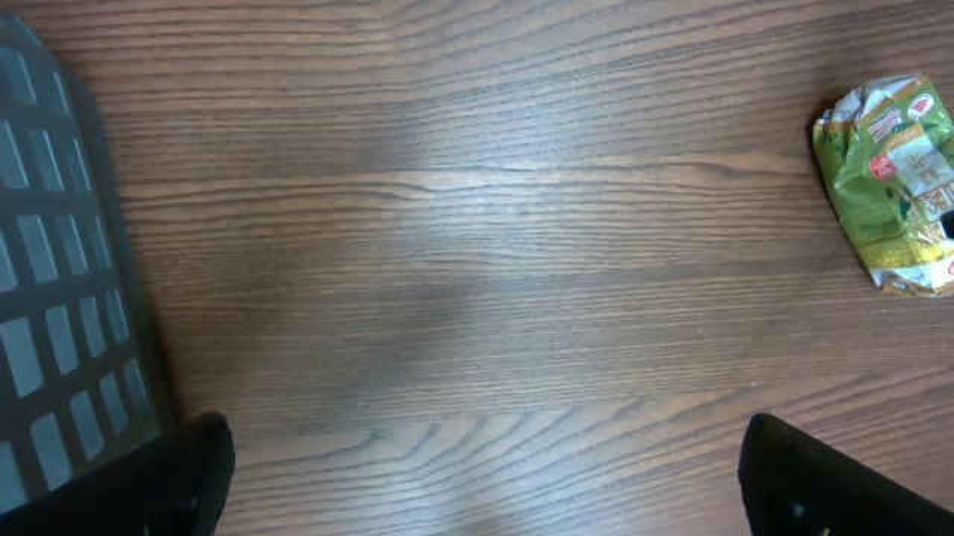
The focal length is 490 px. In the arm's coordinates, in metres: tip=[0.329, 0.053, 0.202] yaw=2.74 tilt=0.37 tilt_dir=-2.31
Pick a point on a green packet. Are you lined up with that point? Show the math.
Green packet: pixel (883, 133)
Going straight down, the gripper lands at: (434, 285)
Error right in the picture ≈ 0.265 m
Error up in the picture ≈ 0.096 m
Picture right, in the arm's axes = (cos(yaw), sin(yaw)) = (cos(2.74), sin(2.74)) = (-0.920, 0.391)
Picture up, in the arm's axes = (-sin(yaw), cos(yaw)) = (-0.391, -0.920)
Move = error right * picture right + error up * picture up = 0.265 * (-0.920, 0.391) + 0.096 * (-0.391, -0.920) = (-0.281, 0.015) m
Goal = tip + move = (0.329, 0.053) + (-0.281, 0.015) = (0.048, 0.068) m
Length of the move = sqrt((-0.281)^2 + 0.015^2) = 0.281 m
Lined up (within 0.02 m)? 0.281 >= 0.02, so no
